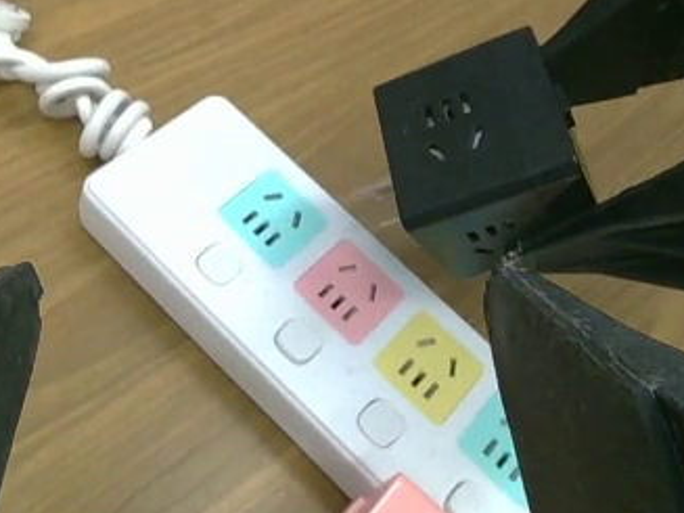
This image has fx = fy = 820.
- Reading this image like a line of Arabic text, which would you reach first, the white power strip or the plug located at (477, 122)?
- the plug
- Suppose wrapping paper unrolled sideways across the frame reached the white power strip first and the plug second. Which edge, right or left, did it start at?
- left
